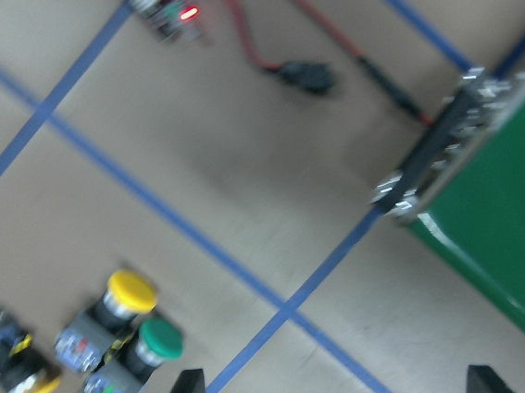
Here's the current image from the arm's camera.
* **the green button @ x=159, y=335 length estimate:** 3.7 centimetres
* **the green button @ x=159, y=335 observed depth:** 32.6 centimetres
